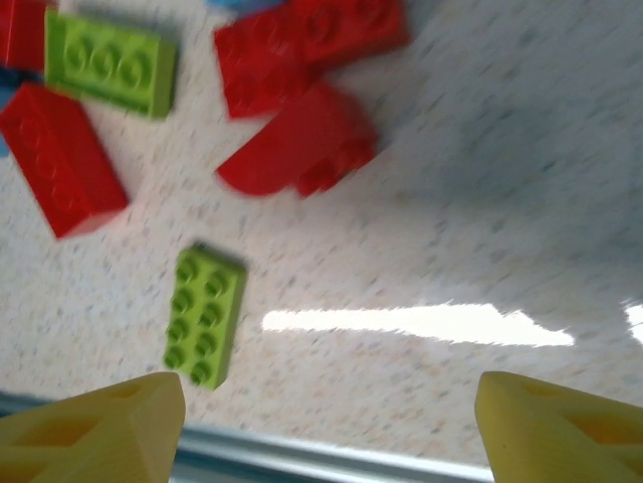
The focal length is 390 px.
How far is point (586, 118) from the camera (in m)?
0.115
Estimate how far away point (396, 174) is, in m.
0.141
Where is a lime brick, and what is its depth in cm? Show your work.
Location: (206, 317)
Opposite edges: (189, 380), (216, 250)
Size in the image = √((216 − 189)² + (380 − 250)²) = 133 px
Real size ≈ 6.4 cm
Distance = focal length × real size ÷ size in the image = 390 × 6.4 ÷ 133 = 18.8 cm
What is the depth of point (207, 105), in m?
0.164
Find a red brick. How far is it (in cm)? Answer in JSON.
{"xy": [60, 161], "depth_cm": 17.6}
